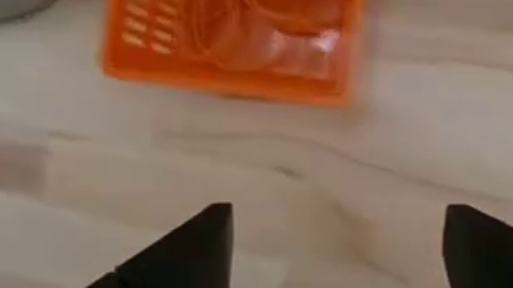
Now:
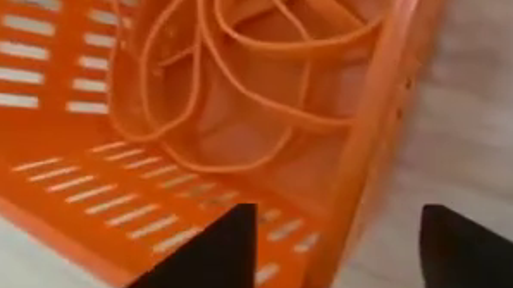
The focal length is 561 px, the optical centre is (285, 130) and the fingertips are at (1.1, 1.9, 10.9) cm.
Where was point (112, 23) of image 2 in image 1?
out of view
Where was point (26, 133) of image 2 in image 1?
[142, 57]
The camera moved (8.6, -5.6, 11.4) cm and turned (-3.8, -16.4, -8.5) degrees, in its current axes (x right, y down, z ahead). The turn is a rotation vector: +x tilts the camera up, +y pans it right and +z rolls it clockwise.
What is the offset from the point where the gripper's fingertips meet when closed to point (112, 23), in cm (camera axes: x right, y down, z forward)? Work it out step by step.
Same point in image 1: out of view, so can't triangulate
Depth by eye ≈ 16.7 cm
Right of the camera = (x - centre x) × depth / focal length = (112 - 285) × 16.7 / 561 = -5.1 cm
Down from the camera = (y - centre y) × depth / focal length = (23 - 130) × 16.7 / 561 = -3.2 cm
Offset = (right, down, depth) - fingertips = (-5.1, -3.2, 16.7) - (1.1, 1.9, 10.9) = (-6.2, -5.1, 5.8) cm
Between the fingers? no
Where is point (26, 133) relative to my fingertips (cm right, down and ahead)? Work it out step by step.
Same point in image 1: (142, 57)
Lens distortion: small
With the camera's turn undone = (142, 57) rotated by (3.8, 16.4, 8.5) degrees = (319, 13)
Disparity in x = 319 - 26 = 293 px
Pixels from centre = 319 - 285 = 34 px
Depth = (focal length × move right - pixels from centre × move ahead) / disparity = (561 × 8.6 - 34 × 11.4) / 293 = (4824.6 - 387.6) / 293 = 4437 / 293 = 15.1 cm
Right of the camera = (x - centre x) × depth / focal length = (26 - 285) × 15.1 / 561 = -7.0 cm
Down from the camera = (y - centre y) × depth / focal length = (133 - 130) × 15.1 / 561 = 0.1 cm
Offset = (right, down, depth) - fingertips = (-7.0, 0.1, 15.1) - (1.1, 1.9, 10.9) = (-8.1, -1.8, 4.2) cm
Between the fingers? no
